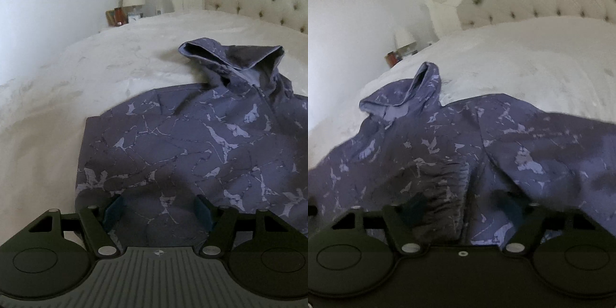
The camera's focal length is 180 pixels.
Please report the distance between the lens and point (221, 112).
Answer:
8.5 in
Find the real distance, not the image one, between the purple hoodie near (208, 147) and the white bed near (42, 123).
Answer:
9.0 in
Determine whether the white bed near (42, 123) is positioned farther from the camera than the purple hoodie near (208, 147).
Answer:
Yes
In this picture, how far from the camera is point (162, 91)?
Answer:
9.7 in
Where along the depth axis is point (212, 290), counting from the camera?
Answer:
1.6 in
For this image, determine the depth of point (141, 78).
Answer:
11.5 in
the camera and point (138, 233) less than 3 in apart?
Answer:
No
